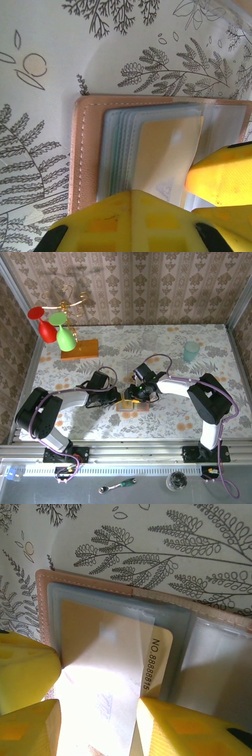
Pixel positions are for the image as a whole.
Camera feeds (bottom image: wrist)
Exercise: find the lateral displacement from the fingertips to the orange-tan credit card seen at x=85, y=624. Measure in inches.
0.3 inches left, roughly.
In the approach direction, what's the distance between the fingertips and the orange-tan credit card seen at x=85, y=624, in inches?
0.9 inches ahead.
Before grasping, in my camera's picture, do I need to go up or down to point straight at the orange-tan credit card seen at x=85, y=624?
Up.
